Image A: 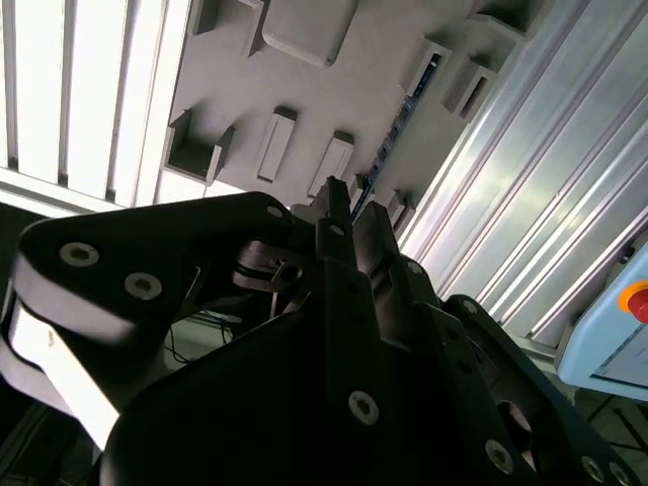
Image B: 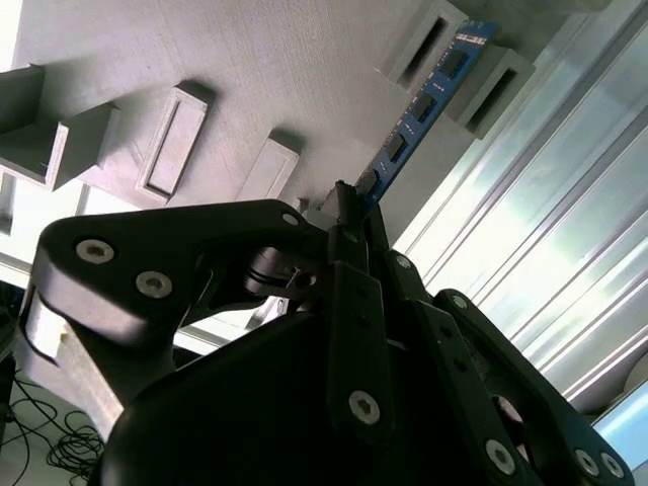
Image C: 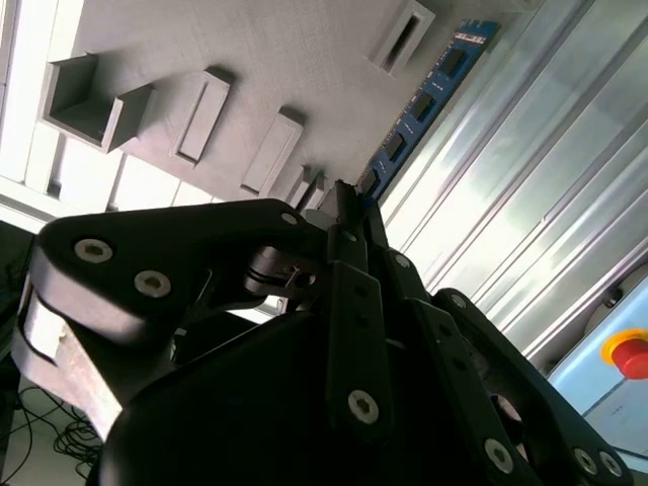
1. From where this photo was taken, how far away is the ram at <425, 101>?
~5.8 in
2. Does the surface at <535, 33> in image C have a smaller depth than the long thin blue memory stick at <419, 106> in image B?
no
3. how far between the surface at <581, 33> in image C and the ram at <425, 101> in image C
~6.0 in
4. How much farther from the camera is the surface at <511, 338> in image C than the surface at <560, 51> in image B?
6.2 in
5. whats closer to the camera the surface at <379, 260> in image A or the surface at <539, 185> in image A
the surface at <379, 260> in image A
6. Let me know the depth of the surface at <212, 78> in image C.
~8.7 in
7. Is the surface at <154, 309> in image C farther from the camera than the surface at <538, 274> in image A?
no
